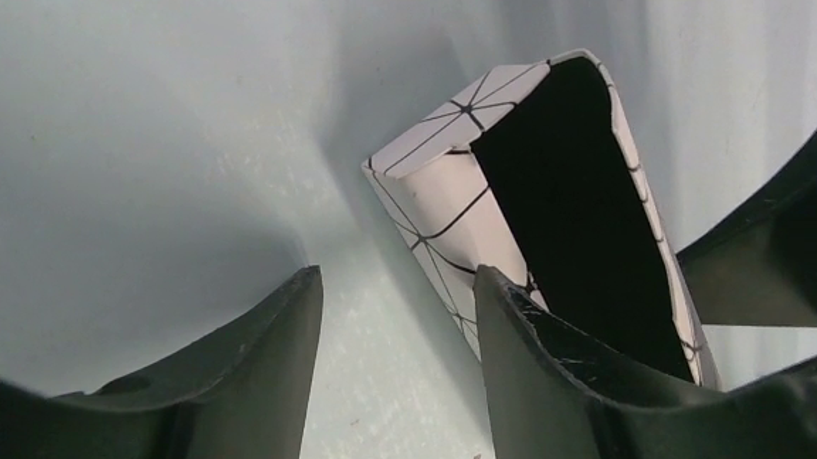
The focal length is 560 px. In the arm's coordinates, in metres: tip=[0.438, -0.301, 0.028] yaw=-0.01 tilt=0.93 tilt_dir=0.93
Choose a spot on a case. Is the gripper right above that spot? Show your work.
Case: pixel (438, 187)
Where the gripper would land: (363, 253)
Offset right in the image ~ 0.004 m
Offset up in the image ~ 0.022 m
Image right, in the arm's axes = (cos(yaw), sin(yaw)) = (cos(-0.01), sin(-0.01)) = (1.000, -0.010)
Image up, in the arm's axes = (-sin(yaw), cos(yaw)) = (0.010, 1.000)
Move = offset right * image right + offset up * image up = 0.004 * (1.000, -0.010) + 0.022 * (0.010, 1.000) = (0.004, 0.022) m
New position = tip + move = (0.438, -0.301) + (0.004, 0.022) = (0.442, -0.279) m
Length of the move = sqrt(0.004**2 + 0.022**2) = 0.022 m
Lined up (within 0.02 m)? 0.022 >= 0.02, so no
